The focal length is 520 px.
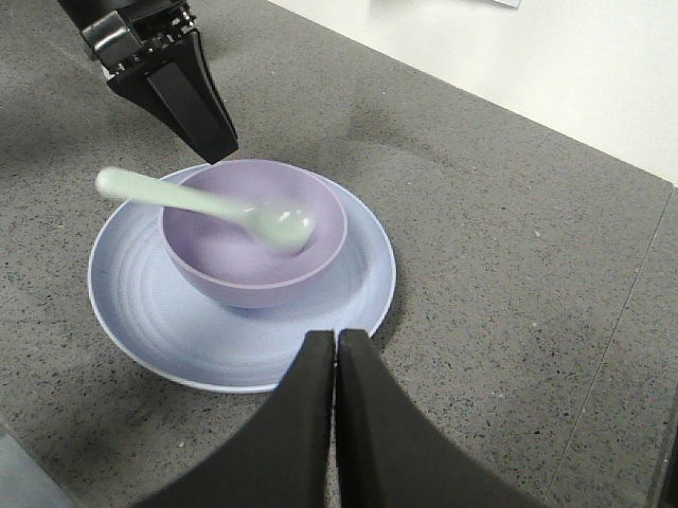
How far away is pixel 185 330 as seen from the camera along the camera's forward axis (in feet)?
1.175

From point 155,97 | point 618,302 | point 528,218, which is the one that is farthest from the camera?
point 528,218

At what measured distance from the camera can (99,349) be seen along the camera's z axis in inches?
13.65

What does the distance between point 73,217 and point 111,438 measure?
7.70 inches

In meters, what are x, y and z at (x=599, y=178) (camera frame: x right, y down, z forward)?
(0.277, -0.061, 0.567)

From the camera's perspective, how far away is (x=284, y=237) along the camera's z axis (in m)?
0.413

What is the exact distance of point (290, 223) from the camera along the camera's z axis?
42.5cm

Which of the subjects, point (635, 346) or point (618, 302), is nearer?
point (635, 346)

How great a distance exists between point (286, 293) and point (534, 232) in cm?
26.4

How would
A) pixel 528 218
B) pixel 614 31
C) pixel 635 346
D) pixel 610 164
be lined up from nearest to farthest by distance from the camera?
pixel 635 346 < pixel 528 218 < pixel 614 31 < pixel 610 164

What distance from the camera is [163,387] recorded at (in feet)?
1.096

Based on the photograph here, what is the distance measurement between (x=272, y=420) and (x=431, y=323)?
330mm

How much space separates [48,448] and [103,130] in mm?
311

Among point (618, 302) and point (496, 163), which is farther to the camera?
point (496, 163)

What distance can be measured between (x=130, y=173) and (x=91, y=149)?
208 millimetres

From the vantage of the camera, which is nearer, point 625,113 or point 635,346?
point 635,346

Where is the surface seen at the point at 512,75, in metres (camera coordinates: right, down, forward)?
(0.203, -0.188, 0.623)

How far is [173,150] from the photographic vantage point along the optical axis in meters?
0.505

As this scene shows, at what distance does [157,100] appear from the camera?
0.939 feet

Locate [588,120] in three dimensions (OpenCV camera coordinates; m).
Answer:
(0.280, -0.130, 0.597)

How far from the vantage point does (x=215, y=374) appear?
0.329 m

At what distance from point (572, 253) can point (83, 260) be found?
1.339 feet

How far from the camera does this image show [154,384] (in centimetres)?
33.5
